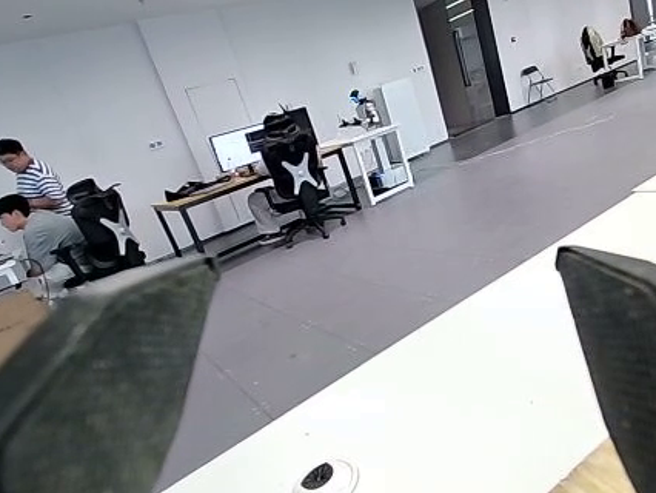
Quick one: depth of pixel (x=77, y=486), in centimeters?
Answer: I'd say 6.0 cm.
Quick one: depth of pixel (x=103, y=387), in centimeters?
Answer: I'd say 6.5 cm.
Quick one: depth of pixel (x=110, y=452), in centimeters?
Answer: I'd say 6.5 cm.
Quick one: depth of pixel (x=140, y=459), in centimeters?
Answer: I'd say 7.1 cm.
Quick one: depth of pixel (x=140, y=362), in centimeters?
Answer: I'd say 7.2 cm.
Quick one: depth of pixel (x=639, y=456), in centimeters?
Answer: I'd say 7.0 cm.
